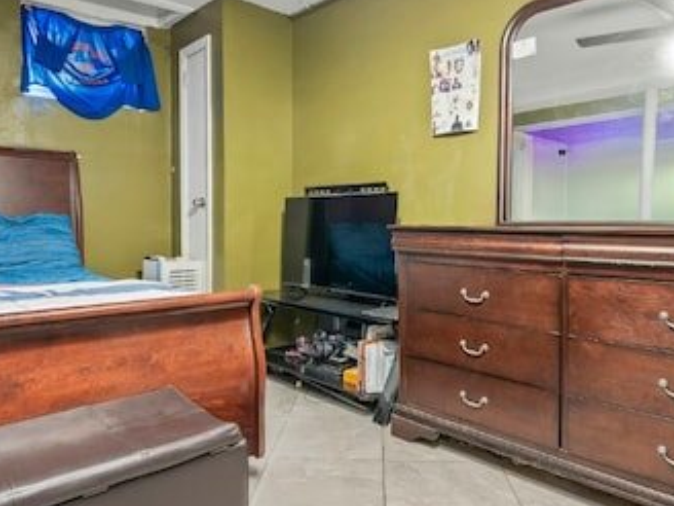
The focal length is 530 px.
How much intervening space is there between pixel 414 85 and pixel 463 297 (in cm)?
137

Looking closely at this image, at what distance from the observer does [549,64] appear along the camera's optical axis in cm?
236

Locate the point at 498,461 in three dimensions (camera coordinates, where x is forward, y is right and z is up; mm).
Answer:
(2258, 670, -860)

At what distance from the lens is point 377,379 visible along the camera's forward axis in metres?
2.78

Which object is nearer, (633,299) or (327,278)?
(633,299)

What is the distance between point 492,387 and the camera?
214 cm

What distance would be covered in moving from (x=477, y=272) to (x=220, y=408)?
1117mm

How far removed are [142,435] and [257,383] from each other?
703 mm

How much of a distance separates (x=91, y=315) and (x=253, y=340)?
607 millimetres

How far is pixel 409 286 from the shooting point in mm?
2429

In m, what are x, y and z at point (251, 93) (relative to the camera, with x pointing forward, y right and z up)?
(3.59, -0.58, 1.09)

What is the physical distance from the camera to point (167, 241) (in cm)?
406

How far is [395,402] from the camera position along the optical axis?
8.52 ft

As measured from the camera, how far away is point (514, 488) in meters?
2.05

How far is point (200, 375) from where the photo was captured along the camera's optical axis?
1.90 meters

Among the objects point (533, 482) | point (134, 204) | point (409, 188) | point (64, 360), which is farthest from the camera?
point (134, 204)

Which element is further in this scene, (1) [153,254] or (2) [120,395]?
(1) [153,254]

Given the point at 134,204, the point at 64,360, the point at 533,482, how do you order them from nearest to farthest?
the point at 64,360 < the point at 533,482 < the point at 134,204

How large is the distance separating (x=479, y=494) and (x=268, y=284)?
2170mm

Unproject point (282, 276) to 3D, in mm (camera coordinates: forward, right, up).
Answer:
(3645, -371, -153)

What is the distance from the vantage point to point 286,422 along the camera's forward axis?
268cm

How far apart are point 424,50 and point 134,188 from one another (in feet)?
7.47

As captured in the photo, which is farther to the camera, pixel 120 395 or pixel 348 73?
pixel 348 73
